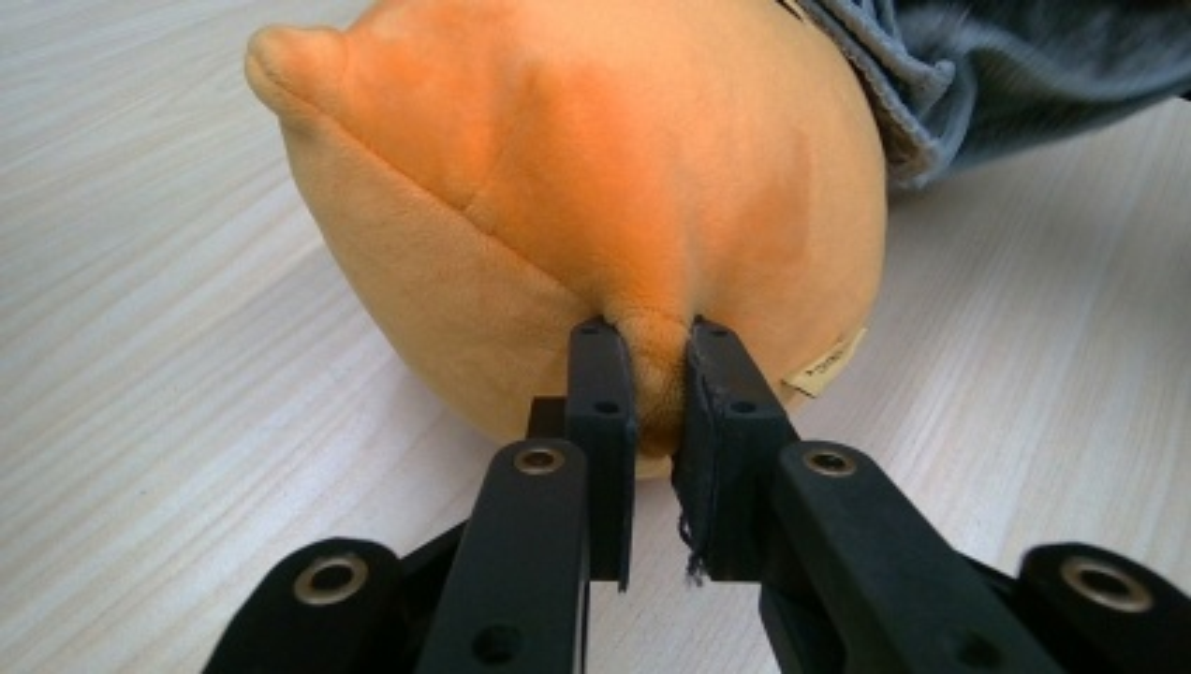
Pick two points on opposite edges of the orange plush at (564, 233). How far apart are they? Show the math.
Physical size: about 11.4 cm
Edges: (324, 233), (883, 233)
Apparent size = 883 - 324 = 559 px
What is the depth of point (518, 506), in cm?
6.3
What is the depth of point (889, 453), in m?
0.182
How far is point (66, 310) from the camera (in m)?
0.187
